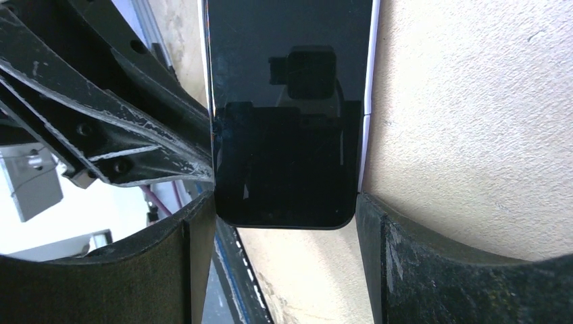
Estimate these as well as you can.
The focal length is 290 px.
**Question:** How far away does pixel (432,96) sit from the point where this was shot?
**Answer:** The depth is 113 mm.

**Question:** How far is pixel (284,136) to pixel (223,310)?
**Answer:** Somewhere around 367 mm.

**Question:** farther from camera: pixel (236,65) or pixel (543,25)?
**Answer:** Pixel (236,65) is further.

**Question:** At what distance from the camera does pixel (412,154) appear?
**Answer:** Approximately 125 mm.

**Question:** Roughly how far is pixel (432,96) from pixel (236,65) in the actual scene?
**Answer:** About 79 mm, straight-line.

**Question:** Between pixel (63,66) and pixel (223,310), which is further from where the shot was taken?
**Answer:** pixel (223,310)

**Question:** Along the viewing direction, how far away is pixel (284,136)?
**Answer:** It's about 132 mm away.

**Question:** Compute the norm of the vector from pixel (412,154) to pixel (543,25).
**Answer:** Straight line: 59 mm.

